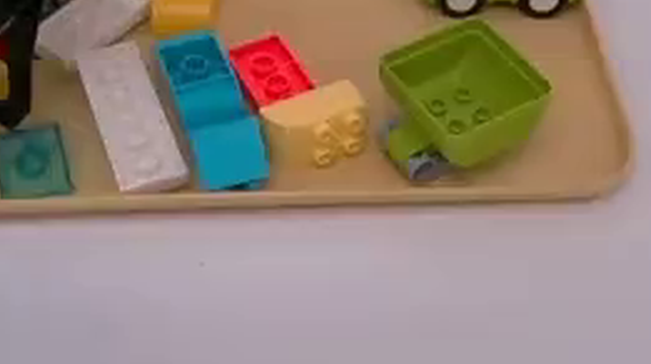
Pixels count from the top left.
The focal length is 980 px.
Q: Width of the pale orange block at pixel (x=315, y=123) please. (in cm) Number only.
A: 5
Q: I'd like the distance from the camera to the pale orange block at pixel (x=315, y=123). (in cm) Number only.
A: 46
